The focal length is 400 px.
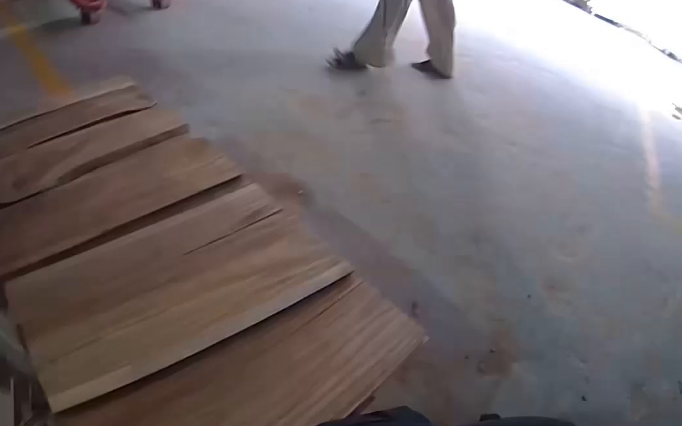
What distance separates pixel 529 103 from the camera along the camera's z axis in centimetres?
189.0

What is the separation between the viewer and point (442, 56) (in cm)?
197.9

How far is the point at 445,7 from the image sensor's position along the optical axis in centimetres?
179.5

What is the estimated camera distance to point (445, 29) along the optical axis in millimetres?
1889

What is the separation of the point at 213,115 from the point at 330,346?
106.5 centimetres

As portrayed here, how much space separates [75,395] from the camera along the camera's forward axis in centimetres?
37.2

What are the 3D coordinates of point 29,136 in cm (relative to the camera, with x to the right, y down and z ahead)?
(-64.9, -14.3, 64.4)

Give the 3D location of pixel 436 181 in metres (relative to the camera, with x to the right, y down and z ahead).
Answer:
(0.313, -0.094, 1.279)

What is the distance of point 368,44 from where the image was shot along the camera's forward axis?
5.892 feet

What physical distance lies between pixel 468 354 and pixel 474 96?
1436mm

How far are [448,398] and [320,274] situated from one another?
1.334 feet

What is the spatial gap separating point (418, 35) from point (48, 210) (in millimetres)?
1904

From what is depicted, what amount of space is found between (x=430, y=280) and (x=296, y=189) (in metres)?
0.486

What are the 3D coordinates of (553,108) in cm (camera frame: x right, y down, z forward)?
(117.1, -50.1, 188.4)

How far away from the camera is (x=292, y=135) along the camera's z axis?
4.524ft

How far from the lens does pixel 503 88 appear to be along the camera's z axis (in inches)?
78.19

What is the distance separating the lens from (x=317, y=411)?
477 mm

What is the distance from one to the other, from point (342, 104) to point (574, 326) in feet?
3.945
